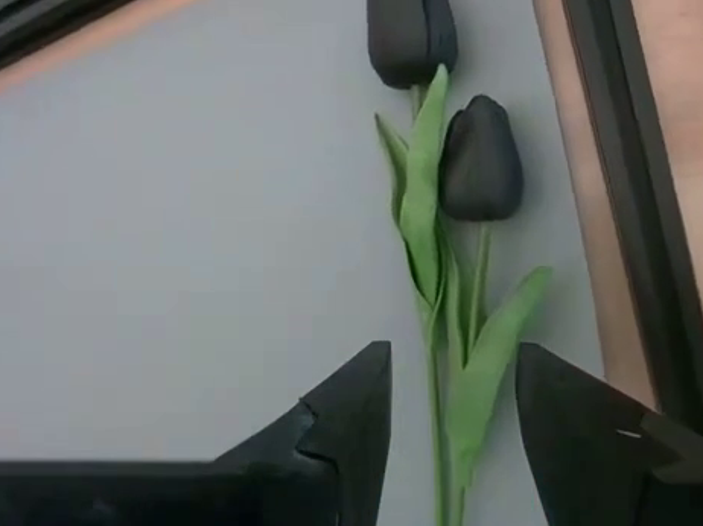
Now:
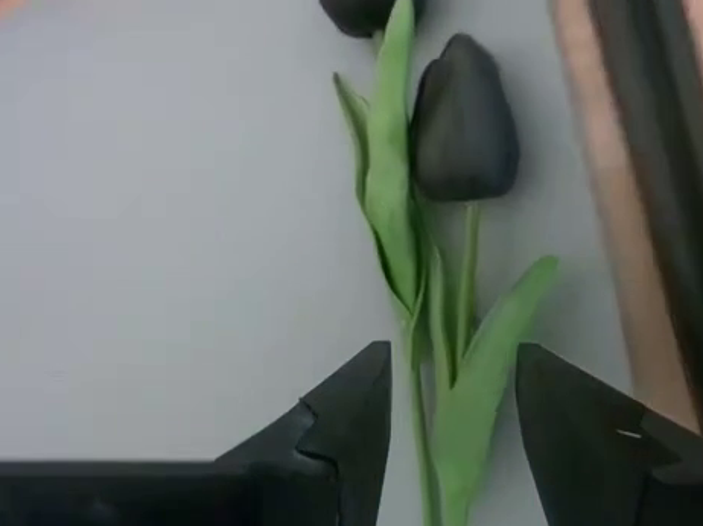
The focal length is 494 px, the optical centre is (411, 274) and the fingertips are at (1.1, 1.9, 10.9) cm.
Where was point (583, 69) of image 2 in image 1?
[574, 123]
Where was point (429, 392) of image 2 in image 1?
[443, 369]
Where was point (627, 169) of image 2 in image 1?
[605, 198]
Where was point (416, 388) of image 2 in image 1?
[432, 366]
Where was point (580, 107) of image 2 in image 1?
[571, 150]
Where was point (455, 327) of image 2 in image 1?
[468, 320]
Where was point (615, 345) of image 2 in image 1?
[592, 337]
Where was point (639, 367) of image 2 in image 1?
[610, 354]
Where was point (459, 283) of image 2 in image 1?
[472, 286]
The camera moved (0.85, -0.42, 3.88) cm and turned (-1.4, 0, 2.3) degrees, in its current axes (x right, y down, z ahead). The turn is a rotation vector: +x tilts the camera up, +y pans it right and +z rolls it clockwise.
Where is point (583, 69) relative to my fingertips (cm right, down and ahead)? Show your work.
In image 1: (574, 123)
Lens distortion: small
With the camera's turn undone = (574, 123) rotated by (1.4, 0, -2.3) degrees = (569, 103)
Shift in y = 103 − 69 = 34 px
Pixels from centre = 103 − 274 = -171 px
Depth = (focal length × move down − pixels from centre × move ahead) ÷ shift = (494 × (-0.42) − (-171) × 3.88) ÷ 34 = (-207.48 − (-663.48)) ÷ 34 = 456 ÷ 34 = 13.4 cm
Right of the camera = (x − centre x) × depth ÷ focal length = (583 − 411) × 13.4 ÷ 494 = 4.7 cm
Down from the camera = (y − centre y) × depth ÷ focal length = (69 − 274) × 13.4 ÷ 494 = -5.6 cm
Offset = (right, down, depth) − fingertips = (4.7, -5.6, 13.4) − (1.1, 1.9, 10.9) = (3.6, -7.5, 2.5) cm
Between the fingers? no
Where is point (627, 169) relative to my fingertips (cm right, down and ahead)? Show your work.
In image 1: (605, 198)
Lens distortion: small
With the camera's turn undone = (605, 198) rotated by (1.4, 0, -2.3) degrees = (602, 178)
Shift in x = 602 − 627 = -25 px
Pixels from centre = 602 − 411 = 191 px
Depth = (focal length × move right − pixels from centre × move ahead) ÷ shift = (494 × 0.85 − 191 × 3.88) ÷ (-25) = (419.9 − 741.08) ÷ (-25) = -321.18 ÷ (-25) = 12.8 cm
Right of the camera = (x − centre x) × depth ÷ focal length = (627 − 411) × 12.8 ÷ 494 = 5.6 cm
Down from the camera = (y − centre y) × depth ÷ focal length = (169 − 274) × 12.8 ÷ 494 = -2.7 cm
Offset = (right, down, depth) − fingertips = (5.6, -2.7, 12.8) − (1.1, 1.9, 10.9) = (4.5, -4.6, 1.9) cm
Between the fingers? no
